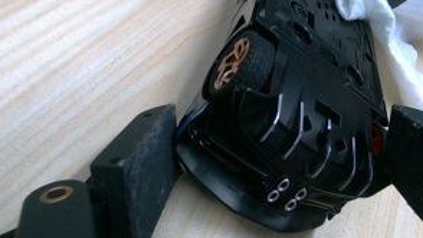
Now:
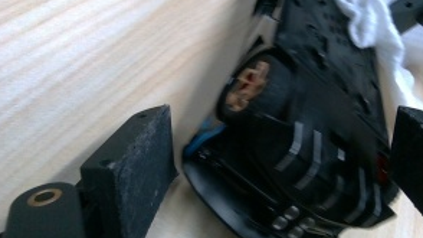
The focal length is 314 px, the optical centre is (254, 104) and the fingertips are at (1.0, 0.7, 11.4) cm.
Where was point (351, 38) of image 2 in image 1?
[339, 11]
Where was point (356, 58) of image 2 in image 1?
[347, 32]
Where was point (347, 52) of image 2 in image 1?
[337, 26]
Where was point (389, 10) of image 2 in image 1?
out of view
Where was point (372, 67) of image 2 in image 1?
[366, 41]
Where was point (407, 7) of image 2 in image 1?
out of view
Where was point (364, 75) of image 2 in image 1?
[357, 49]
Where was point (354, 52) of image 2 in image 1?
[345, 26]
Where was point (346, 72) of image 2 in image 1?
[334, 46]
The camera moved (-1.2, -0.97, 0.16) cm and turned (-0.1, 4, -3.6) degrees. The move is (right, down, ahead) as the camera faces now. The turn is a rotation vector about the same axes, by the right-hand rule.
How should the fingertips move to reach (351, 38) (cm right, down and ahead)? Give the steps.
Same point in image 1: (339, 11)
Lens distortion: small
Without the rotation = (339, 11) rotated by (0.1, -4, 3.6) degrees = (321, 17)
Shift in x = 321 - 351 = -30 px
Pixels from centre = 321 - 254 = 67 px
Depth = (focal length × move right - pixels from centre × move ahead) / shift = (314 × (-1.2) - 67 × 0.16) / (-30) = (-376.8 - 10.72) / (-30) = -387.52 / (-30) = 12.9 cm
Right of the camera = (x - centre x) × depth / focal length = (351 - 254) × 12.9 / 314 = 4.0 cm
Down from the camera = (y - centre y) × depth / focal length = (38 - 104) × 12.9 / 314 = -2.7 cm
Offset = (right, down, depth) - fingertips = (4.0, -2.7, 12.9) - (1.0, 0.7, 11.4) = (3.0, -3.4, 1.5) cm
Would closing now pinch that exact spot? no
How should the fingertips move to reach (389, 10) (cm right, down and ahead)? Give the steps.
Same point in image 1: out of view, so can't triangulate
Depth ≈ 14.8 cm
Right of the camera = (x - centre x) × depth / focal length = (389 - 254) × 14.8 / 314 = 6.4 cm
Down from the camera = (y - centre y) × depth / focal length = (10 - 104) × 14.8 / 314 = -4.4 cm
Offset = (right, down, depth) - fingertips = (6.4, -4.4, 14.8) - (1.0, 0.7, 11.4) = (5.4, -5.1, 3.4) cm
Would closing now pinch that exact spot? no
